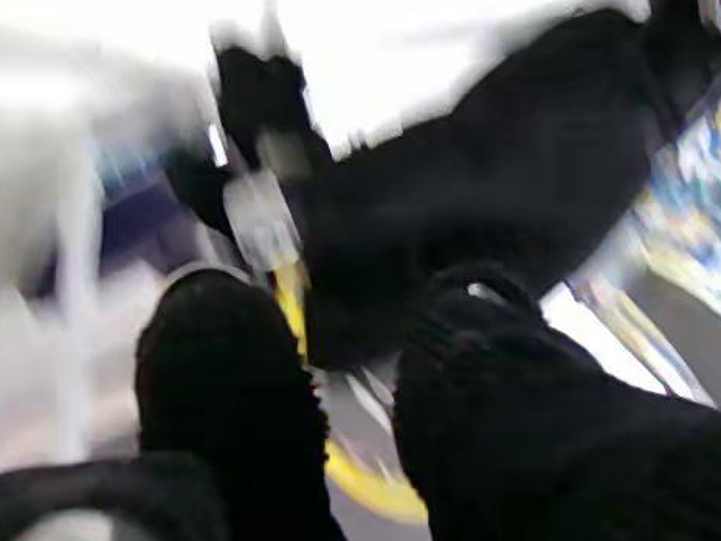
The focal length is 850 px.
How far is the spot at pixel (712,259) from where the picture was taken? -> 212.3 cm.
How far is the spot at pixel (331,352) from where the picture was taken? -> 23.1 cm.
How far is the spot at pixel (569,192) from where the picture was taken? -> 22.1 cm.
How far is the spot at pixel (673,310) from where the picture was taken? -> 187.5 cm.
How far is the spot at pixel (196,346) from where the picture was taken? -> 9.8 cm.
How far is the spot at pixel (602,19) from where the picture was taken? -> 24.2 cm.
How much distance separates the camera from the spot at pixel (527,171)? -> 21.5 cm.
